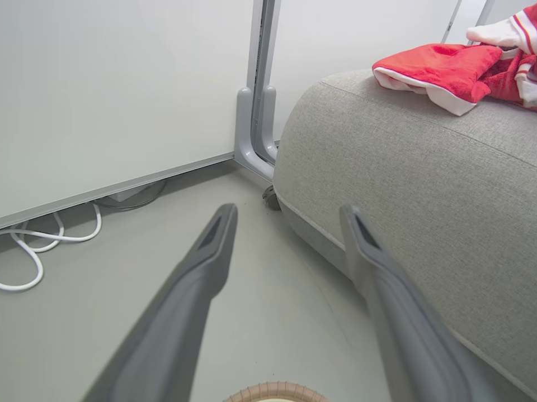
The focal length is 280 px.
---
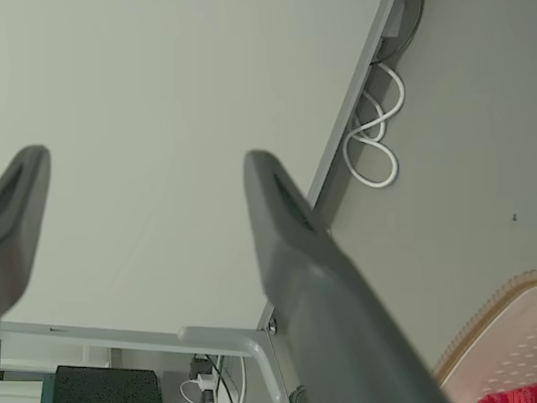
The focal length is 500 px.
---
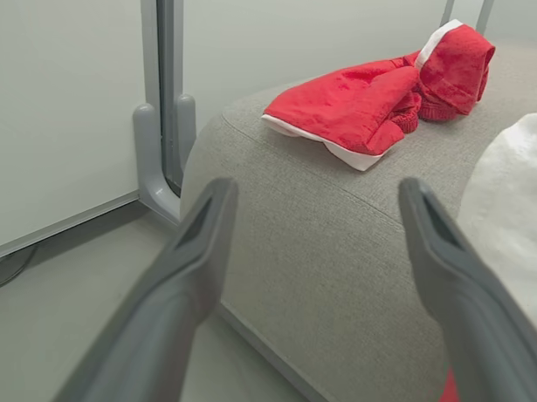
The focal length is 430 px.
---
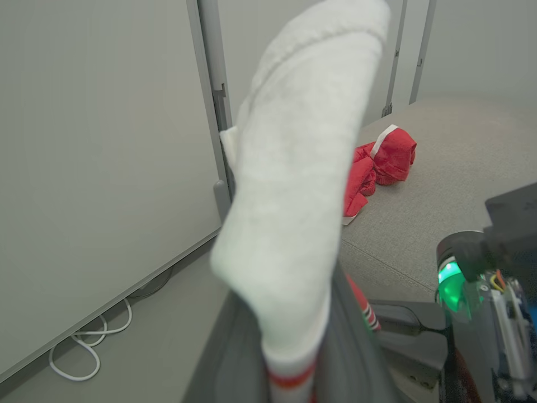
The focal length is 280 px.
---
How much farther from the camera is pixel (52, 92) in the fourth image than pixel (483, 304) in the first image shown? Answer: 19.9 cm
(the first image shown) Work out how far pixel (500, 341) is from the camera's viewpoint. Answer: 26.9 cm
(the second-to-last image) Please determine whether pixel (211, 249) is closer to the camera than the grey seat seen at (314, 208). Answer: yes
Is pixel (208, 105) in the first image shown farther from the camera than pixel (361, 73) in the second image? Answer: no
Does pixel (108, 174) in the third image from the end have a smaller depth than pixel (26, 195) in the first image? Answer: no
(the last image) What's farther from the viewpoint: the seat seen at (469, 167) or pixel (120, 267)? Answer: pixel (120, 267)
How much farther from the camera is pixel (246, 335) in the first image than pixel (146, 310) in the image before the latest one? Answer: 34.5 cm
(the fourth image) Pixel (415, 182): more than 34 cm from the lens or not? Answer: yes
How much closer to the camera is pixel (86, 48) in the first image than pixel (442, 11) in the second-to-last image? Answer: 90.2 cm
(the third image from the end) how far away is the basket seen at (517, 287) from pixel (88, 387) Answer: 209.7 cm
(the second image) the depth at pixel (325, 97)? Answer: 82.1 cm
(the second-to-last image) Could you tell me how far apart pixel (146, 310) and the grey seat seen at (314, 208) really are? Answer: 32.1 cm
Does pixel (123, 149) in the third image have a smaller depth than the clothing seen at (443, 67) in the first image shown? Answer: no
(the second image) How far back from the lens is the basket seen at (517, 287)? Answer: 43.4 cm
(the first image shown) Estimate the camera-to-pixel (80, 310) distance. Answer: 42.8 cm
